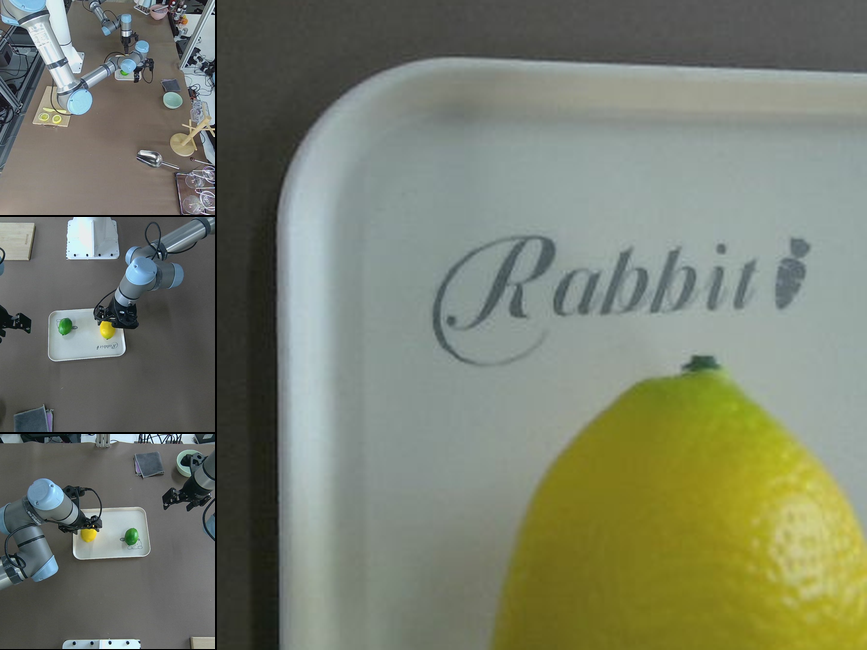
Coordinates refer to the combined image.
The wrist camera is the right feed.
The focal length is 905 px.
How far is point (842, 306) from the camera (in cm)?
21.7
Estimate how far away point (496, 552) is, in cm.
19.1
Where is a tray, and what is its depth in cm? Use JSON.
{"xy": [389, 263], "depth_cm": 18.9}
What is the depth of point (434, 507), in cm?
18.8
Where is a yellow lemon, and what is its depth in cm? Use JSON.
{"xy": [689, 537], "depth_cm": 12.2}
